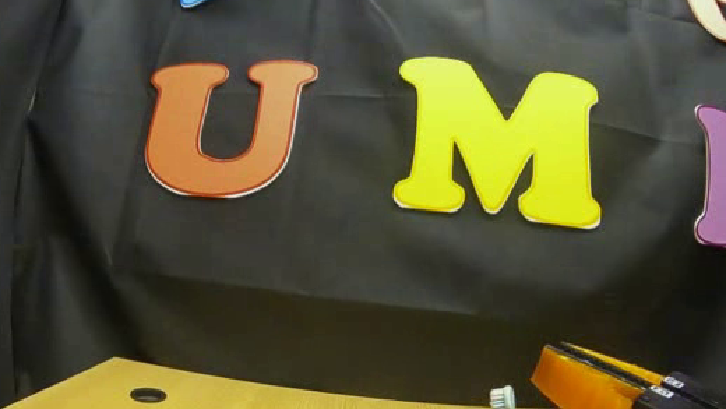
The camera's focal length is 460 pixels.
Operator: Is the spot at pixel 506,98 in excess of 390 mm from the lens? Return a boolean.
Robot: True
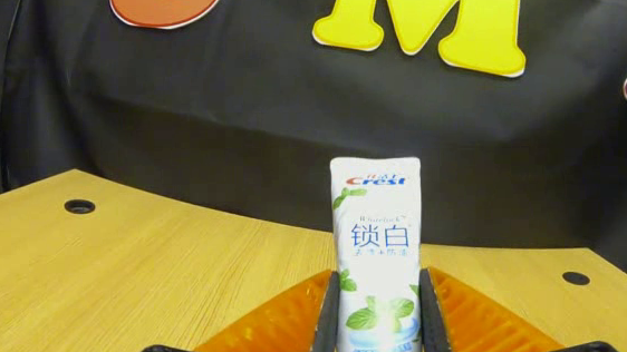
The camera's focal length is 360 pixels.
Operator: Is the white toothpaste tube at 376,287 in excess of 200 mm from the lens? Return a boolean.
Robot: False
